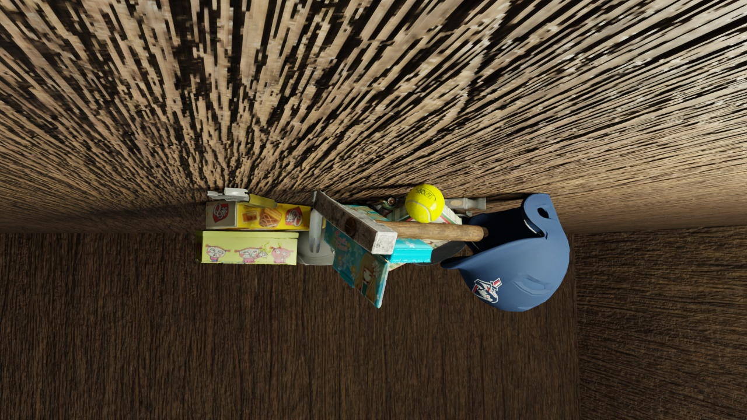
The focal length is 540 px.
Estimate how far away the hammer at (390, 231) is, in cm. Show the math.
Opposite edges: (310, 215), (484, 237)
Physical size parallel to the image plane: about 31.6 cm
Size in the image = sqrt((484 - 310)^2 + (237 - 215)^2) = 175 px
Depth = focal length * physical size / size in the image = 540 * 31.6 / 175 = 97.5 cm
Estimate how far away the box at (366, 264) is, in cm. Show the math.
Opposite edges: (326, 223), (385, 286)
Physical size parallel to the image plane: about 16.3 cm
Size in the image = sqrt((385 - 326)^2 + (286 - 223)^2) = 86 px
Depth = focal length * physical size / size in the image = 540 * 16.3 / 86 = 102.3 cm
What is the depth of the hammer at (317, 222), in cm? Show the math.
Opposite edges: (317, 191), (311, 251)
Physical size parallel to the image plane: about 13.0 cm
Size in the image = sqrt((317 - 311)^2 + (251 - 191)^2) = 60 px
Depth = focal length * physical size / size in the image = 540 * 13.0 / 60 = 117.0 cm
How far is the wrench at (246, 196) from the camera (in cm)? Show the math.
Opposite edges: (206, 192), (276, 203)
Physical size parallel to the image plane: about 13.9 cm
Size in the image = sqrt((276 - 206)^2 + (203 - 192)^2) = 71 px
Depth = focal length * physical size / size in the image = 540 * 13.9 / 71 = 105.7 cm
